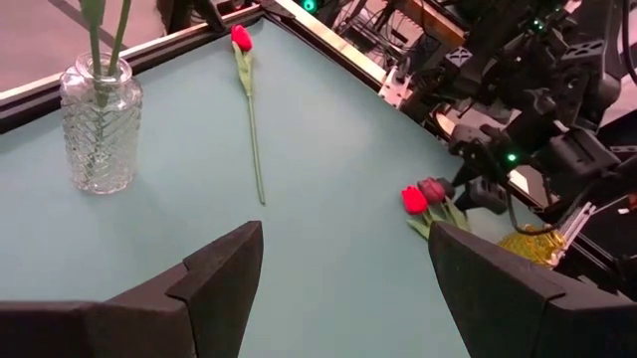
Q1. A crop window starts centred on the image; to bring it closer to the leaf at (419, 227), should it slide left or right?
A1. Right

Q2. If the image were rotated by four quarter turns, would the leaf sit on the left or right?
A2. Right

